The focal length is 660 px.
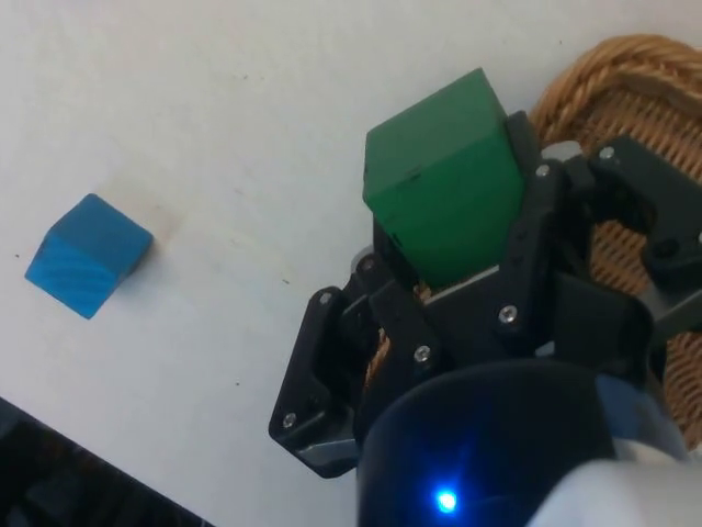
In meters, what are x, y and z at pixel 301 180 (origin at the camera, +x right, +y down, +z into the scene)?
(-0.032, -0.058, 0.407)

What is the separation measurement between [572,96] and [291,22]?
0.16 metres

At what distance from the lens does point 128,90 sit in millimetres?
398

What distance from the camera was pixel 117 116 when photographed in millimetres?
409

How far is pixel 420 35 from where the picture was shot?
34.6 centimetres

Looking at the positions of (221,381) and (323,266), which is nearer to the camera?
(323,266)

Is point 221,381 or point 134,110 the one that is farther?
point 221,381

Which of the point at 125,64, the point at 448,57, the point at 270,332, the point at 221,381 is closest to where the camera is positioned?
the point at 448,57

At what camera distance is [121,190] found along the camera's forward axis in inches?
17.29

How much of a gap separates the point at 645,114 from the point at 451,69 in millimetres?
99

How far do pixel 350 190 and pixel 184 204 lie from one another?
112mm

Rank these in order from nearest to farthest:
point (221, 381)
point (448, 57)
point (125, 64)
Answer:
point (448, 57) < point (125, 64) < point (221, 381)

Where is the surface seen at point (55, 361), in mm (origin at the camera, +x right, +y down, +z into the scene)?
(-243, 70, 548)

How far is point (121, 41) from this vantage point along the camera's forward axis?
38.2 centimetres

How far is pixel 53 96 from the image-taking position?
16.18 inches

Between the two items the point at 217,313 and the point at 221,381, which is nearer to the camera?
the point at 217,313

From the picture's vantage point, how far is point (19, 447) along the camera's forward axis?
5.993ft

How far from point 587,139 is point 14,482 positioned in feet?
6.33

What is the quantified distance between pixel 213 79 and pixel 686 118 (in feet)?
0.82

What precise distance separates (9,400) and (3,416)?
1.41 meters

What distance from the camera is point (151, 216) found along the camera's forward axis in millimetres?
446

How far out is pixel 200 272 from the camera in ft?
1.52

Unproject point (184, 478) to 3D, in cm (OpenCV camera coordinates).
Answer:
(-15.1, 18.2, 60.2)
